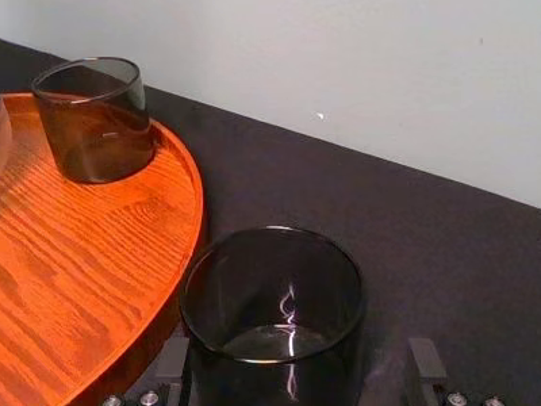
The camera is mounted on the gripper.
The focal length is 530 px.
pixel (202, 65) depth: 46.5 cm
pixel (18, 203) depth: 35.2 cm
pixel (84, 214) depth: 34.0 cm
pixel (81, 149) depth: 35.2 cm
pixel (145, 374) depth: 24.7 cm
